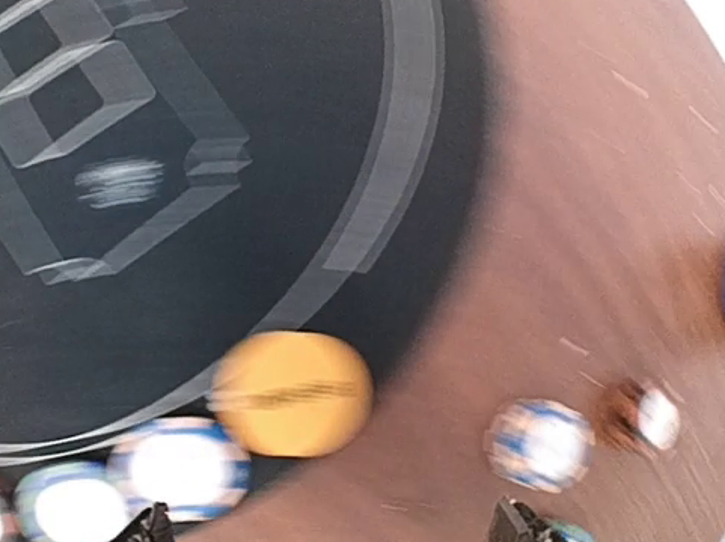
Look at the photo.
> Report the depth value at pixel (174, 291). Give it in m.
0.180 m
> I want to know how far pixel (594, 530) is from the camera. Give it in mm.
242 mm
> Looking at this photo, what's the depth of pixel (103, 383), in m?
0.168 m
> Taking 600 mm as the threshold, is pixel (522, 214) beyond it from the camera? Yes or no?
no
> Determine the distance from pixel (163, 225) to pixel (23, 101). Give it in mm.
80 mm
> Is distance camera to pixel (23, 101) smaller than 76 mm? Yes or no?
no
